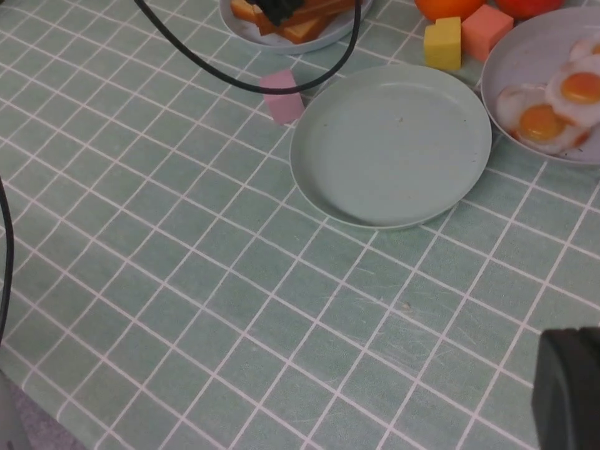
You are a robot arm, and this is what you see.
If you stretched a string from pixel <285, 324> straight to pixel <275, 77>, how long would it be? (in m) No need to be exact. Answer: approx. 0.25 m
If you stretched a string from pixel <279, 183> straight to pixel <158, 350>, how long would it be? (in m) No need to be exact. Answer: approx. 0.19 m
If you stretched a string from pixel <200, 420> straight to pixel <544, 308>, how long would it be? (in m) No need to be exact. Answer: approx. 0.28 m
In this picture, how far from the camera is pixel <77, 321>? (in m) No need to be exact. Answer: approx. 0.53 m
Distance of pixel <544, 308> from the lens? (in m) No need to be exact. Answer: approx. 0.42 m
